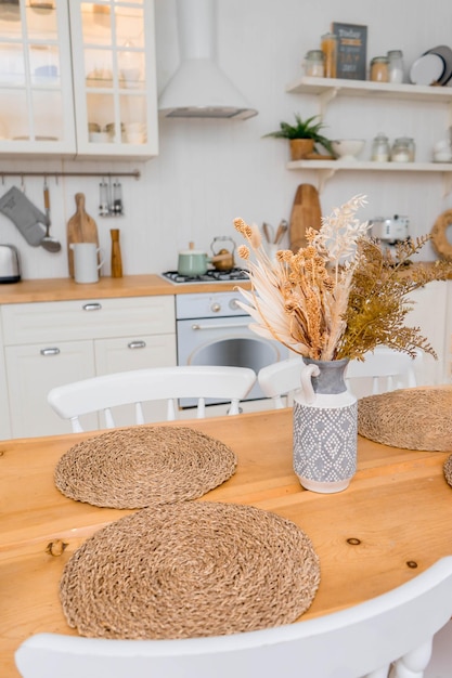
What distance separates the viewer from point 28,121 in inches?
102

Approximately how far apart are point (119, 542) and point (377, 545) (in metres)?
0.35

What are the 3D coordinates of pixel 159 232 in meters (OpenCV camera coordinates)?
(-0.35, -0.57, 3.19)

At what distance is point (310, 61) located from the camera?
10.2 ft

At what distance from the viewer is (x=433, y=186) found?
3660 mm

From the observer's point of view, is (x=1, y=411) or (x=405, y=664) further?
(x=1, y=411)

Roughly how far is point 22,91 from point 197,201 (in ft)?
3.38

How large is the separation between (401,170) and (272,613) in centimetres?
324

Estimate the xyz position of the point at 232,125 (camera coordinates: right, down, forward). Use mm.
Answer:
(35, -1155, 3211)

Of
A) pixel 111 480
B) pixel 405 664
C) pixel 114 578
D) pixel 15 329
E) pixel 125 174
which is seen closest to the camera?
pixel 405 664

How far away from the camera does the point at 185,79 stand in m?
2.80

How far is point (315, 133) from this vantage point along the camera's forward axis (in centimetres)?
322

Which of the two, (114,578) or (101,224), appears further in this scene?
(101,224)

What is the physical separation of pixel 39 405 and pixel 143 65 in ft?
5.27

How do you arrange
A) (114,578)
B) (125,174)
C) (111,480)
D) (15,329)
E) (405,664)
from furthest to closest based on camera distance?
(125,174) > (15,329) > (111,480) > (114,578) > (405,664)

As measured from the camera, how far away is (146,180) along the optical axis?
312 centimetres

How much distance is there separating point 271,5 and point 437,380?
2.21 metres

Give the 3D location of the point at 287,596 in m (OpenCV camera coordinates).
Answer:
(0.07, 0.30, 0.70)

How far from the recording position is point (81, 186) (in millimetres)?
3018

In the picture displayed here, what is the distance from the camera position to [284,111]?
3283mm

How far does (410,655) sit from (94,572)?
0.38 m

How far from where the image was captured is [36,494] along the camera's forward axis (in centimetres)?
98
